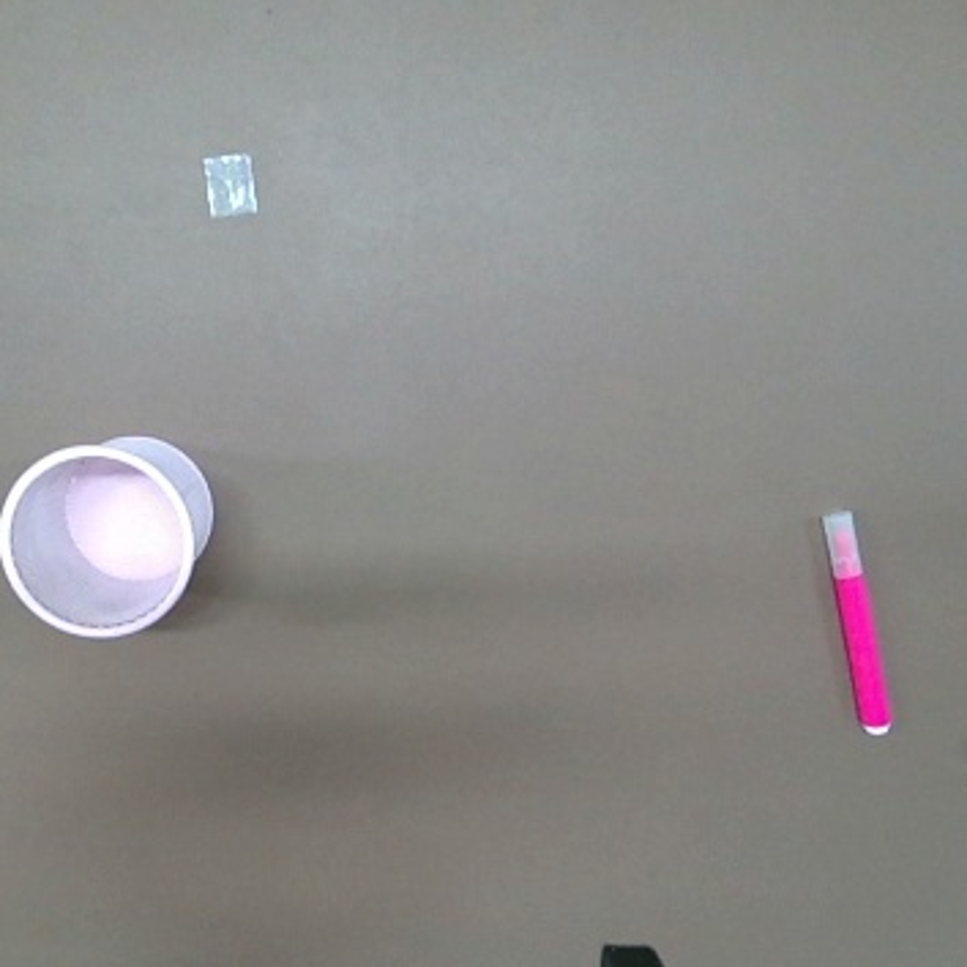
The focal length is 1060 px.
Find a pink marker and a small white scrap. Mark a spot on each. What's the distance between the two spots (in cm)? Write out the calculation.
Pink marker: at (837, 528), depth: about 58.3 cm
Small white scrap: at (230, 189), depth: about 54.8 cm
Gap across the image: about 37.4 cm
Depth gap = 58.3 - 54.8 = 3.5 cm
Total distance = sqrt(gap across the image^2 + depth gap^2) = sqrt(37.4^2 + 3.5^2) = 37.6 cm
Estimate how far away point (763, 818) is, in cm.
62.1
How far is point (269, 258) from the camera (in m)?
0.555
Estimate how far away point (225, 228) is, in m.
0.552
